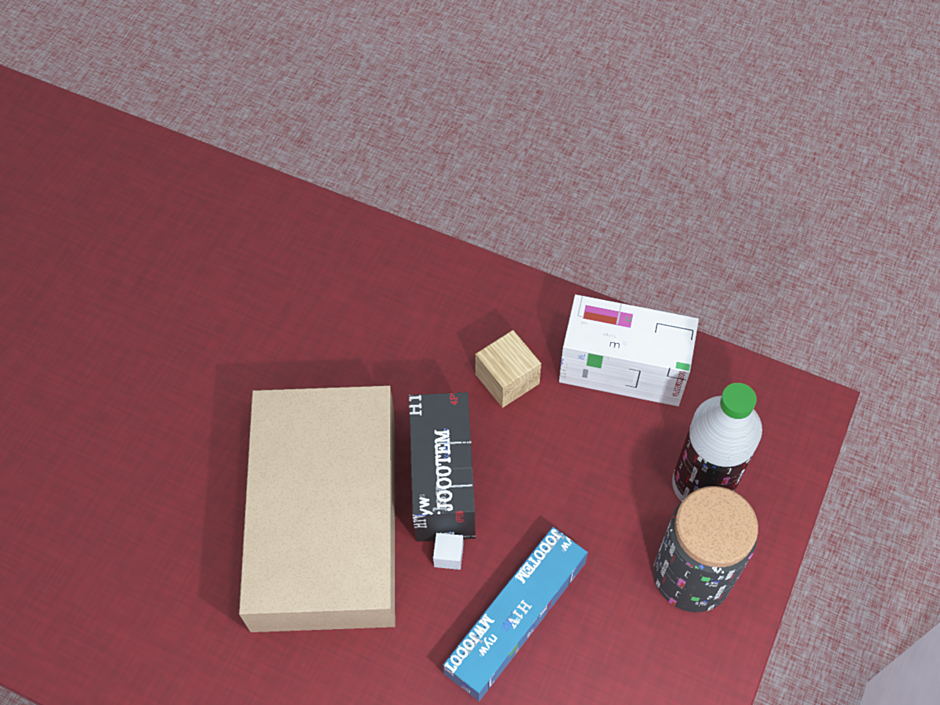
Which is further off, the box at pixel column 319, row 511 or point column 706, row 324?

point column 706, row 324

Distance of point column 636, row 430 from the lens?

49.8 in

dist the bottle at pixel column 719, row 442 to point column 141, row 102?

76.6 in

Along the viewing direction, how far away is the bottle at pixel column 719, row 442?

43.0 in

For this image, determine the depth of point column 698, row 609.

45.5 in

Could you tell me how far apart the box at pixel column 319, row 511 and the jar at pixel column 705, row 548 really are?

14.6 in

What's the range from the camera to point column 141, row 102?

104.6 in

